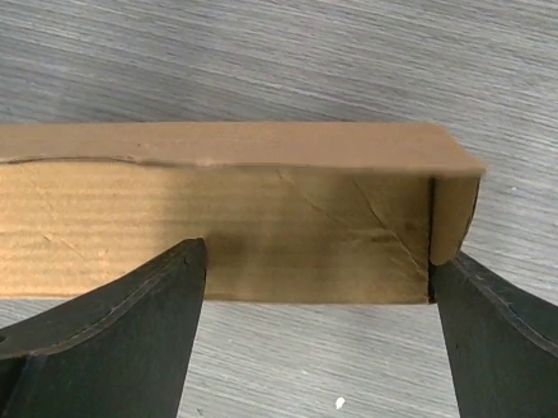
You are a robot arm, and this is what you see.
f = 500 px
Operator: Please compare point (224,4) and point (401,222) and say which is nearer to the camera. Use a full sentence.
Robot: Between point (224,4) and point (401,222), the one that comes first in depth is point (401,222).
Operator: Can you tell how far point (493,217) is from the camera? Use a full sentence.
Robot: Point (493,217) has a depth from the camera of 22.8 centimeters.
Operator: Which is the far one, point (231,181) or point (329,366)? Use a full sentence.
Robot: Seen from the camera, of point (231,181) and point (329,366) the further one is point (329,366).
Operator: Tell me if point (519,314) is beyond 18 centimeters from the camera.
Robot: no
Operator: What depth does the camera see point (132,164) at? Use a full sentence.
Robot: Point (132,164) appears at a camera distance of 15.4 centimeters.
Operator: Measure the straight-line distance from point (132,164) to point (493,217). Use a full sentence.
Robot: A straight line from point (132,164) to point (493,217) would be 16.4 centimeters long.
Operator: distance from point (329,366) to point (224,4)? Use a full sentence.
Robot: Point (224,4) lies at a distance from point (329,366) of about 18.5 centimeters.
